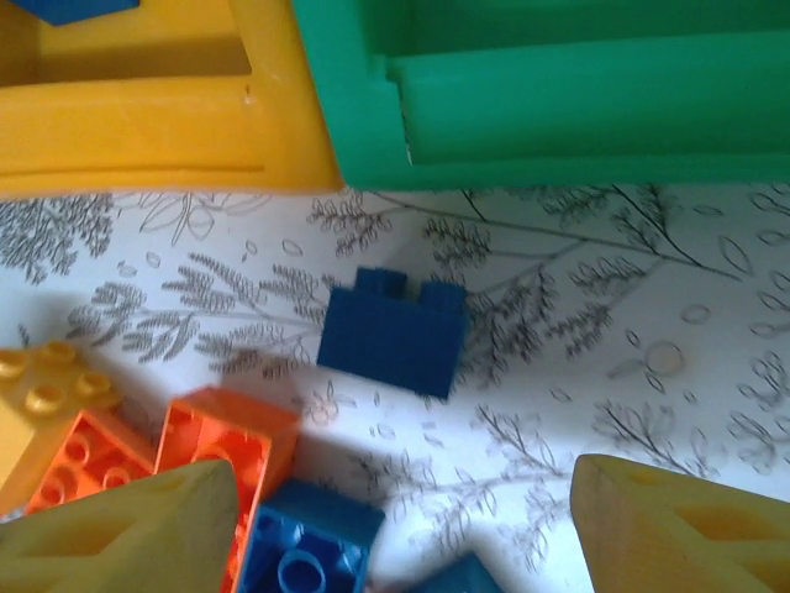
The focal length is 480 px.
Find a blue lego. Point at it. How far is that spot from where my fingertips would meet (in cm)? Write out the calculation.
Where the fingertips would meet: at (404, 479), depth: about 9.3 cm
Blue lego: at (385, 339), depth: about 10.7 cm
Forward = object depth - fingertip depth = 10.7 - 9.3 = 1.4 cm
Right of the fingertips: about -0.4 cm
Down from the fingertips: about -2.6 cm
Straight-line distance = sqrt(forward^2 + right^2 + down^2) = sqrt(1.4^2 + (-0.4)^2 + (-2.6)^2) = 3.0 cm
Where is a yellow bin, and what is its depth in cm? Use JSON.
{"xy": [166, 93], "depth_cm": 9.9}
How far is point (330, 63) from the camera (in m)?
0.08
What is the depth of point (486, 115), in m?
0.09
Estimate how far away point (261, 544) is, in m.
0.13
